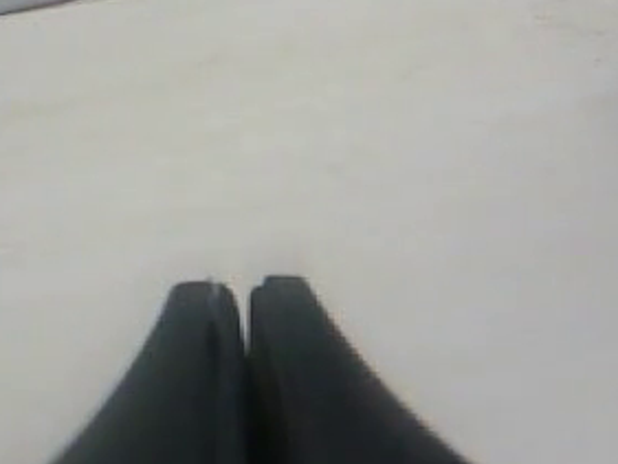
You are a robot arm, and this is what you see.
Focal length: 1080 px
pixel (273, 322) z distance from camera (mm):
106
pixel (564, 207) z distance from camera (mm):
431
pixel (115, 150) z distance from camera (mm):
509
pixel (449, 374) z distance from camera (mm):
373
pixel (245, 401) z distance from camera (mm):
102
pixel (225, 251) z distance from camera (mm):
439
